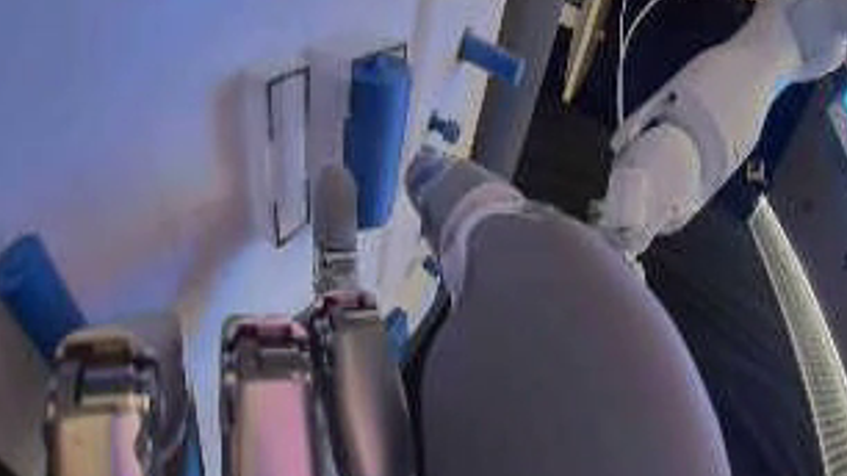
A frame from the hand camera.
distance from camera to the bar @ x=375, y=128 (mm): 141
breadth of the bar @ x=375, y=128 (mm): 25
